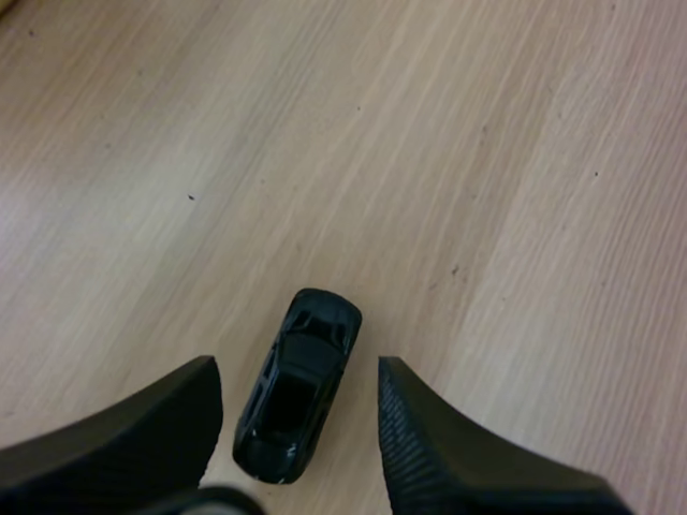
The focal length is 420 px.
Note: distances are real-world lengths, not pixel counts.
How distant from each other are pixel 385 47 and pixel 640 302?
15.8 centimetres

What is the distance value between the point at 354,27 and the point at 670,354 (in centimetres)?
19.8

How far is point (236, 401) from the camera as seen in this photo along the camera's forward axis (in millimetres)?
159

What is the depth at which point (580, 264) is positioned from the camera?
0.578ft

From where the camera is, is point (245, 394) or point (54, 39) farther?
point (54, 39)

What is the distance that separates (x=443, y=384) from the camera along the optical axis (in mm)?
164

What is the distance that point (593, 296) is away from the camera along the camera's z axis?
0.174 metres

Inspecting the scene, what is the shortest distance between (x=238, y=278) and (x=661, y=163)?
19.5 centimetres

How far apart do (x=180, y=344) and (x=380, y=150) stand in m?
0.115

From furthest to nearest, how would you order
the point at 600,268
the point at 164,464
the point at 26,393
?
1. the point at 600,268
2. the point at 26,393
3. the point at 164,464

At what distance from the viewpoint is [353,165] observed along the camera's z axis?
0.179 m

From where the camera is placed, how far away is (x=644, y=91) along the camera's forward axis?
19.3 cm

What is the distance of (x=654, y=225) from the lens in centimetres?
18.1

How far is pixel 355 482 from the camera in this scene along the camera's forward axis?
156 mm

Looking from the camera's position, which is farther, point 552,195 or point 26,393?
point 552,195

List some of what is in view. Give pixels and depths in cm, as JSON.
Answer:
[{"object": "small black toy car", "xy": [298, 383], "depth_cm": 14.0}]

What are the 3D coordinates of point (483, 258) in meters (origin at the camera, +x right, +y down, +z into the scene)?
(0.058, -0.002, 0.175)

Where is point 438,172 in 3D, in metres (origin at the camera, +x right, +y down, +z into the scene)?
(0.040, -0.039, 0.181)
